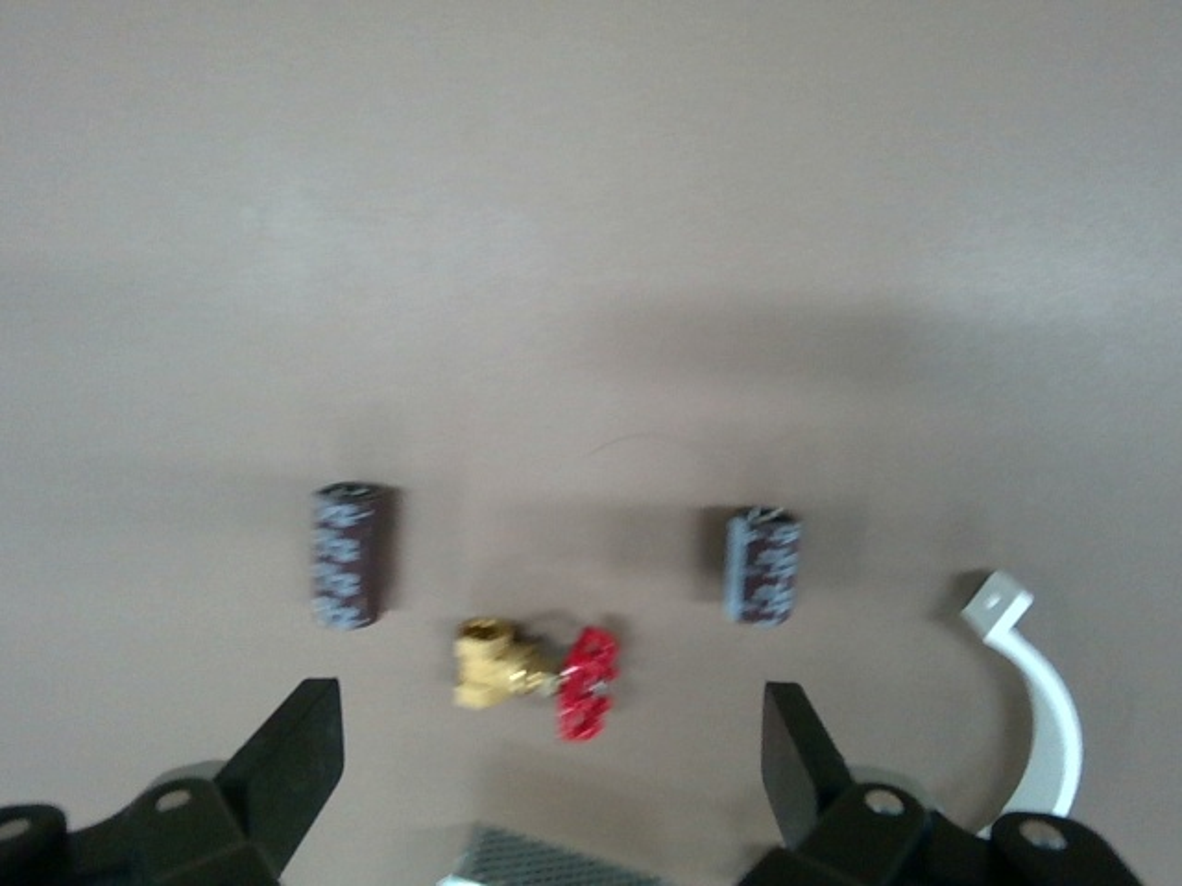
Input: If the electrolytic capacitor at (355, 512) and the red handle swapped places, which one would move leftward in the picture, the red handle or the electrolytic capacitor?
Output: the red handle
Input: Which side border of the image, right or left, has less space between it and the electrolytic capacitor?
Output: left
